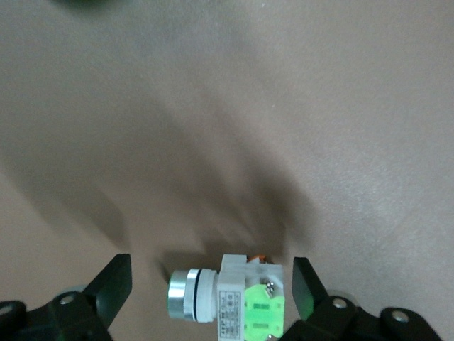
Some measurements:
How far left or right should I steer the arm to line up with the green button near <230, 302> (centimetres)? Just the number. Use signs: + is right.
1.1
